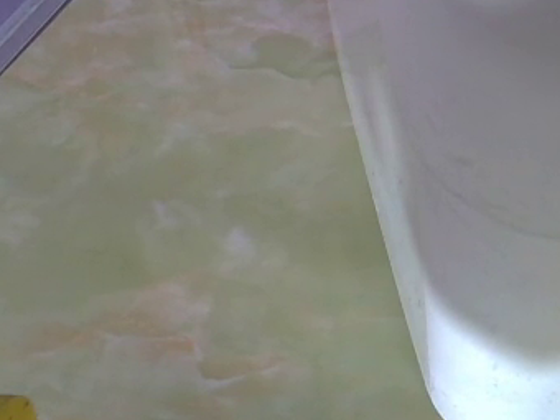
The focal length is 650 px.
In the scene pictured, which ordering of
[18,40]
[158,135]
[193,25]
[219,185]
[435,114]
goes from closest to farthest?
[435,114] < [219,185] < [158,135] < [193,25] < [18,40]

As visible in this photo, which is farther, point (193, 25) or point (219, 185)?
point (193, 25)

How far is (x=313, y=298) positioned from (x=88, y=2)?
0.666 ft

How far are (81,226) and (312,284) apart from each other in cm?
8.2

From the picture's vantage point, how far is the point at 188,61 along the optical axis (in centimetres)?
27.7

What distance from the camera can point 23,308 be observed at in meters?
0.206

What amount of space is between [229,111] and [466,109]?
190 mm

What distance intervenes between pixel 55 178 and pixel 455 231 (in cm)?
18.5

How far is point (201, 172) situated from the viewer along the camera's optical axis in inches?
9.19

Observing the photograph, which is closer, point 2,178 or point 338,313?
point 338,313

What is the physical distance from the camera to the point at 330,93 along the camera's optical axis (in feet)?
0.831

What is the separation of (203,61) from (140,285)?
0.112 metres

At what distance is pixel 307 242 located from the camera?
207mm

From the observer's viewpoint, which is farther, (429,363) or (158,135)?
(158,135)

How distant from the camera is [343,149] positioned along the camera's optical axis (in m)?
0.233

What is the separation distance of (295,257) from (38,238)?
0.087m

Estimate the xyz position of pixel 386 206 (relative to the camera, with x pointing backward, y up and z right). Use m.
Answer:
(-0.190, 0.001, 0.032)

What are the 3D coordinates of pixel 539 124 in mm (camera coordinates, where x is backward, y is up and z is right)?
(-64, 9, 27)

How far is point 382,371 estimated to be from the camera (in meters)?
0.176

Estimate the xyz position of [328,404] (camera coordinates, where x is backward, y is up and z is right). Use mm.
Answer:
(-172, -51, 13)

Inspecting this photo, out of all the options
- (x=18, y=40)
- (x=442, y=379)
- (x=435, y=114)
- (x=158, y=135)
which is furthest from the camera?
(x=18, y=40)

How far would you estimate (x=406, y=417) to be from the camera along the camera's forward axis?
6.56 inches

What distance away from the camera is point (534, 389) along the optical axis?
119 mm
